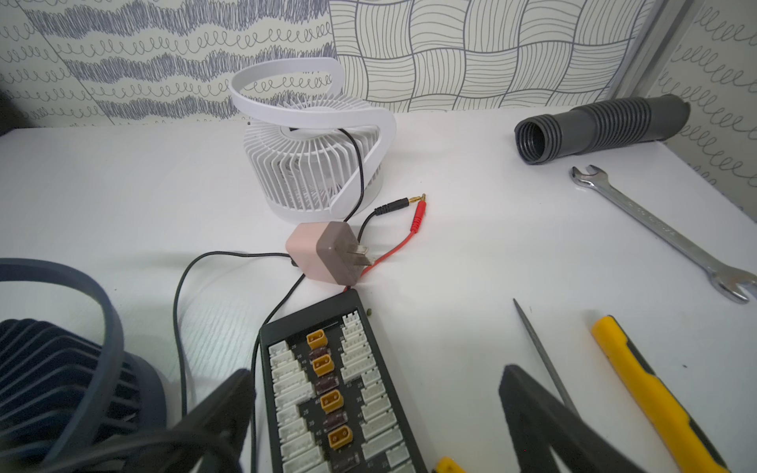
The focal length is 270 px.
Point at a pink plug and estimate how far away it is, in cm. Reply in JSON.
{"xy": [323, 251], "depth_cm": 17.2}
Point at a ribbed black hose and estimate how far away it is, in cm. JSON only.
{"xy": [597, 127], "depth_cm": 27.3}
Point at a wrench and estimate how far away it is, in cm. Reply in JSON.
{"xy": [655, 229], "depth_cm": 22.4}
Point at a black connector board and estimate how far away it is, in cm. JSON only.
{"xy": [335, 393], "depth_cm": 14.8}
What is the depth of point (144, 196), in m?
0.311
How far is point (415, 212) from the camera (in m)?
0.262
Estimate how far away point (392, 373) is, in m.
0.167
